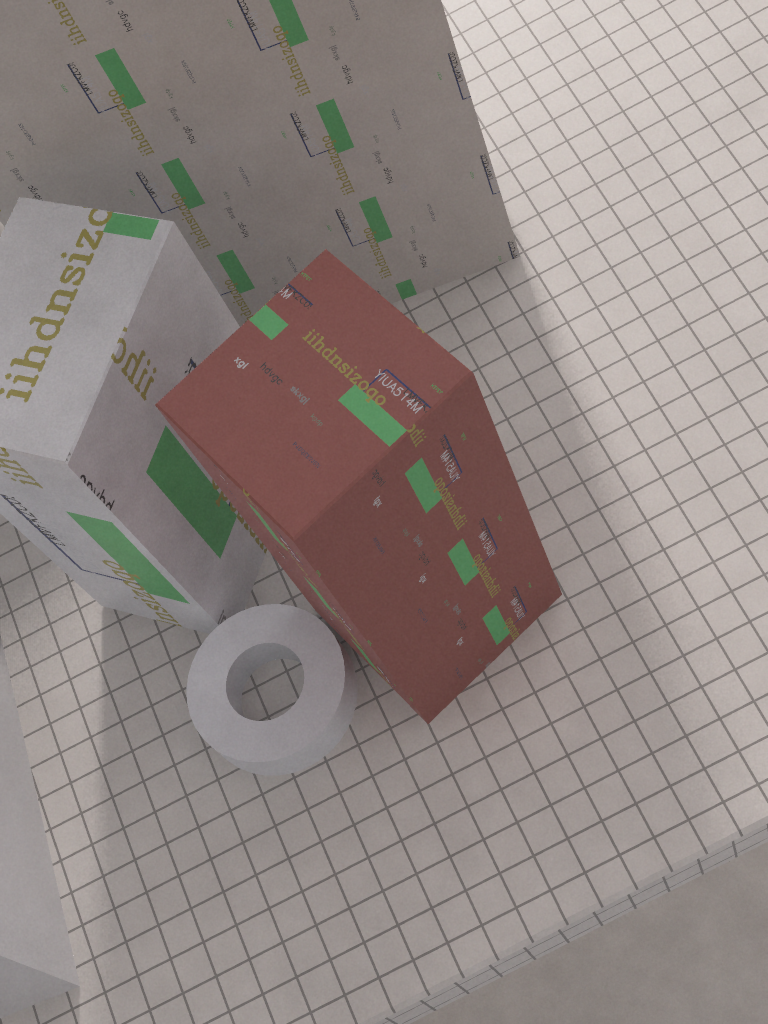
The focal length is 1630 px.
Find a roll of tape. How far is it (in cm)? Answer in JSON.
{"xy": [235, 665], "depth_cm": 64.3}
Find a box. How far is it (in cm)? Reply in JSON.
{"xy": [371, 480], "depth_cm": 48.1}
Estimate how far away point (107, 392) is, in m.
0.536
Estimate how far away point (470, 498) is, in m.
0.532
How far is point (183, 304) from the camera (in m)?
0.571
